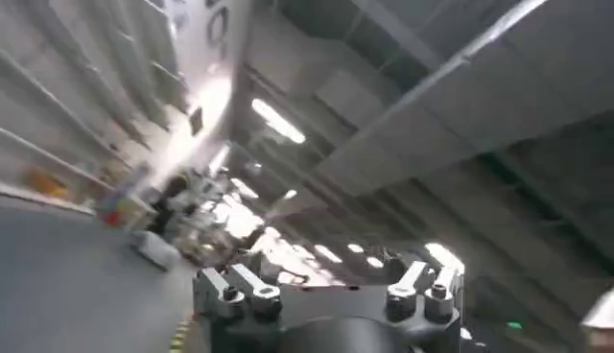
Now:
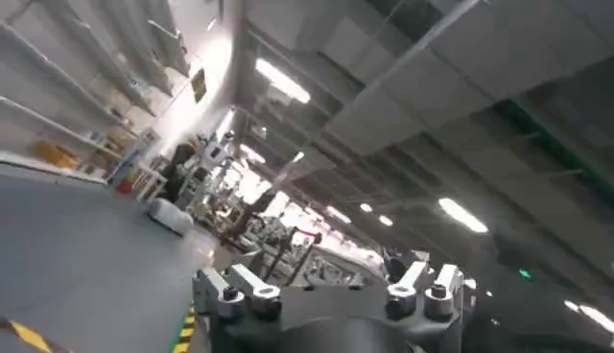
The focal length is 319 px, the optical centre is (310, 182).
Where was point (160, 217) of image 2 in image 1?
[146, 250]
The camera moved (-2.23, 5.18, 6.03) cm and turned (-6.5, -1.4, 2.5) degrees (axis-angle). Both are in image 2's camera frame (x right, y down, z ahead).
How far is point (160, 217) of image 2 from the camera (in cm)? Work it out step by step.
Match in image 1: (146, 250)
Lens distortion: small
Without the rotation = (146, 250) rotated by (6.5, 1.4, -2.5) degrees = (161, 219)
Parallax in y = 219 − 217 = 2 px, too small to triangulate
Depth ≈ 459.3 cm
